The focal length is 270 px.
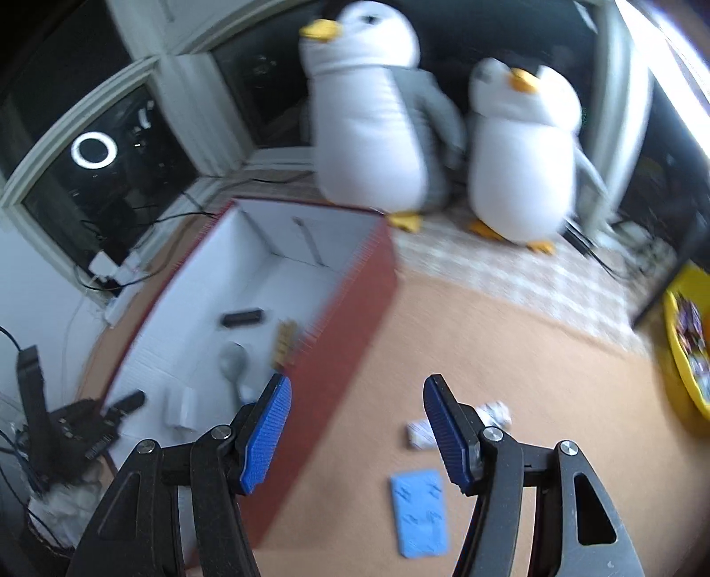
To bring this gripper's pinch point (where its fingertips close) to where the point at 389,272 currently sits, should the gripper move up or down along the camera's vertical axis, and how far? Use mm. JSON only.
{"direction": "up", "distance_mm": 67}

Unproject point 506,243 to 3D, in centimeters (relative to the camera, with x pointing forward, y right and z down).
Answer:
(28.2, 17.7, -7.7)

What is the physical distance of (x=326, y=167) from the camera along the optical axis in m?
0.299

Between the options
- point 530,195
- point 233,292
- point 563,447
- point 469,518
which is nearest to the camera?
point 563,447

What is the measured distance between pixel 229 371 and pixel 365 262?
0.626 ft

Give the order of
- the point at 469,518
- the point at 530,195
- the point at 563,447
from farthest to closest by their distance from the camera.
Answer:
the point at 530,195
the point at 469,518
the point at 563,447

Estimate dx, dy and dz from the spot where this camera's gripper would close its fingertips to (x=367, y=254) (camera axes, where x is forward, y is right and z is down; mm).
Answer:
(54, 6, -73)

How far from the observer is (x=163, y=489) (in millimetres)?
48

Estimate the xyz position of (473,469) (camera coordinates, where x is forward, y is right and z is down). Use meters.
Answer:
(0.062, 0.033, 0.045)

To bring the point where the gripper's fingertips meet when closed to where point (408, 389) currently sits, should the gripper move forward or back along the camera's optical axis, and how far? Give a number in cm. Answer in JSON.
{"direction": "forward", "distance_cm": 9.8}

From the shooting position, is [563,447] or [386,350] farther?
[386,350]

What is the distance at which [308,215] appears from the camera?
24.0 centimetres

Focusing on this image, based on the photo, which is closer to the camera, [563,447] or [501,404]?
[563,447]

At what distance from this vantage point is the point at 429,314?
0.259m

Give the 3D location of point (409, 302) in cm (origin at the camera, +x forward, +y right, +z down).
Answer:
(27.1, 5.3, -0.6)

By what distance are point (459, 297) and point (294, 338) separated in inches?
6.77

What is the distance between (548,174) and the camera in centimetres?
18.7

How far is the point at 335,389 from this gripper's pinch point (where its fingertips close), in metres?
0.088

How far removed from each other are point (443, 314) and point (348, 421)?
0.437 feet

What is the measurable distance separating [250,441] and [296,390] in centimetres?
8.7

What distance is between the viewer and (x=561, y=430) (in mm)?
171

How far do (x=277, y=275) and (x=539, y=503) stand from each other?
33.0cm

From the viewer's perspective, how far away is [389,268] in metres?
0.229

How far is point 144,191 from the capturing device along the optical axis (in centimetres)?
43.1

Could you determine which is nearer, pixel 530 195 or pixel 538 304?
pixel 530 195

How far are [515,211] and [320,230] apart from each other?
0.649 feet

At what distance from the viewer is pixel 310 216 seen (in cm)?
24.1
